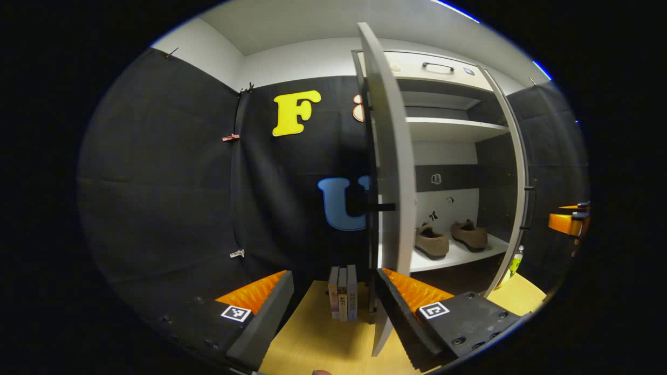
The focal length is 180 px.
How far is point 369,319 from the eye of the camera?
0.50 m

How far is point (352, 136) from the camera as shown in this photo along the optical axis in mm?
902

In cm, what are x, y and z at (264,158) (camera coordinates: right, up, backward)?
(-38.9, 18.7, -90.7)

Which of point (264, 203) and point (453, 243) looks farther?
point (264, 203)

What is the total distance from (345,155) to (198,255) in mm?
938

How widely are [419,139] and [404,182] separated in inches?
22.26

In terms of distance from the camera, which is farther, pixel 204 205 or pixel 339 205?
pixel 339 205

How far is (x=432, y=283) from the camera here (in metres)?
0.51

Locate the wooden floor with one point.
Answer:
[321, 345]

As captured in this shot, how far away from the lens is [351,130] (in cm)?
90.1

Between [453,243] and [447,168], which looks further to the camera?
[447,168]

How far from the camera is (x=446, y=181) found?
2.056 feet

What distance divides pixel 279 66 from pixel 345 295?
1.58m

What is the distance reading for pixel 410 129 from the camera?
1.587 ft

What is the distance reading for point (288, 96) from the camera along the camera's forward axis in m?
0.91

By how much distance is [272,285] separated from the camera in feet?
0.35

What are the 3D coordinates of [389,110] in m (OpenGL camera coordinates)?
(0.059, 0.093, -0.161)

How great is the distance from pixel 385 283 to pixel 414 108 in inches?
30.43
